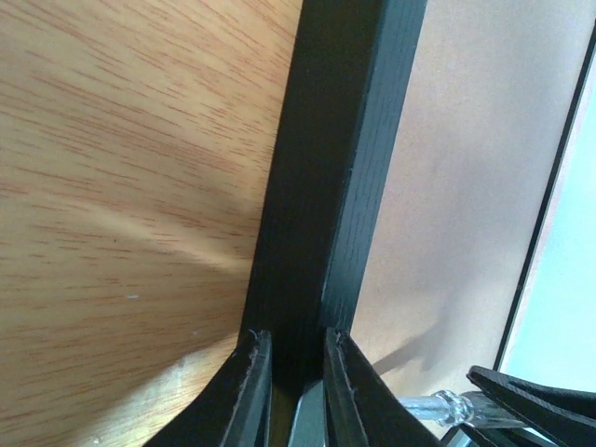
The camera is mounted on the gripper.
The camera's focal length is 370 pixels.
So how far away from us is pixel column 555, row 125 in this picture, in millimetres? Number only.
303
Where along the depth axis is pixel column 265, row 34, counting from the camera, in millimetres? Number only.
87
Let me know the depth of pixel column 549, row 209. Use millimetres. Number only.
351
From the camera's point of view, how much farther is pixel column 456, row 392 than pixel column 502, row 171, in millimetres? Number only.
48
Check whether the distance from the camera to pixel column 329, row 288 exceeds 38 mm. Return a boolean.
true
